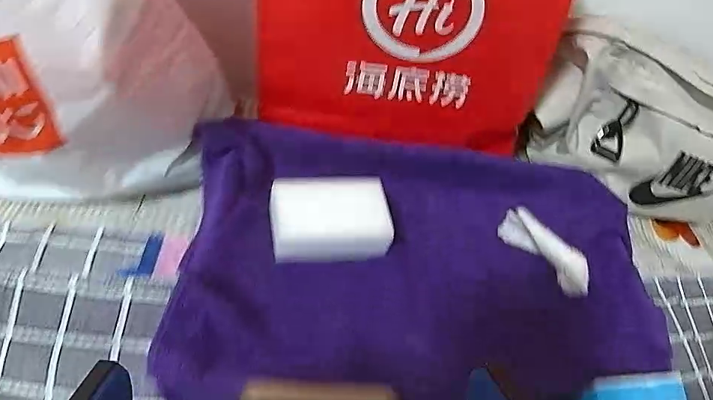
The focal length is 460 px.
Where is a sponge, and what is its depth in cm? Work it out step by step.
Location: (332, 220)
Endpoints: (270, 221), (391, 218)
Span in pixels = √((391 − 270)² + (221 − 218)²) = 121 px
Real span ≈ 8.3 cm
Depth = focal length × real span / span in pixels = 460 × 8.3 / 121 = 31.6 cm
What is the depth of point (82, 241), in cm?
31.9
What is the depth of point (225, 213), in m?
0.309
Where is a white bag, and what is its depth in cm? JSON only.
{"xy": [31, 22], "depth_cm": 19.3}
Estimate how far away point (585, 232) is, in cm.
34.6
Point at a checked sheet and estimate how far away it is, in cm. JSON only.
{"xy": [8, 306], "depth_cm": 28.0}
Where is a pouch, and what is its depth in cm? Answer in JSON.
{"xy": [652, 142], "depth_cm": 32.7}
